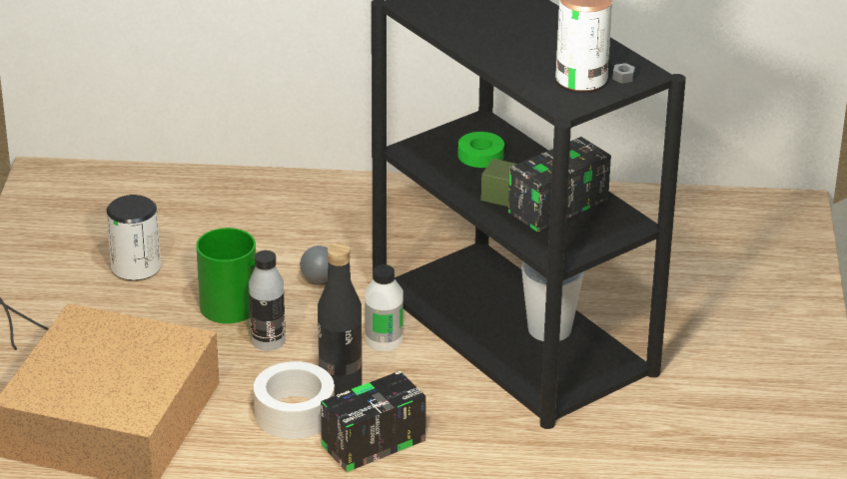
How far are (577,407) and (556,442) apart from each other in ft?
0.257

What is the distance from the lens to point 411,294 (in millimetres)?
3307

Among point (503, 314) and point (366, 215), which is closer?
point (503, 314)

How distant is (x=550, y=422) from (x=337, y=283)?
0.347 meters

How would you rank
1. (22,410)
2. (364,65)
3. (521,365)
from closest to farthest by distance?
1. (22,410)
2. (521,365)
3. (364,65)

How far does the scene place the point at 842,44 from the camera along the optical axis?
3.420 m

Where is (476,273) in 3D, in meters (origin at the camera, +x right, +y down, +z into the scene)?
(0.079, 0.051, 3.352)

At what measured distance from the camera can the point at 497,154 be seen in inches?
124.29

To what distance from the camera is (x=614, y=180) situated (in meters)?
3.584

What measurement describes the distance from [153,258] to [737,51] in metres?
0.939

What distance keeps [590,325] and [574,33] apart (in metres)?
0.574

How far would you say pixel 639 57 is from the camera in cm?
294.6

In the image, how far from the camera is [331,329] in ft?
10.030

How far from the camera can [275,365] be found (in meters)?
3.104

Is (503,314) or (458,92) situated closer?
(503,314)

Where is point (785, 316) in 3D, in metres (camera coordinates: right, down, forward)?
(0.528, 0.113, 3.289)

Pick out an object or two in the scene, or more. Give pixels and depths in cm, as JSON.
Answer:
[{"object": "box", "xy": [373, 420], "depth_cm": 297.0}]

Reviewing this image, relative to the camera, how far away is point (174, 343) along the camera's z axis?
10.081 ft
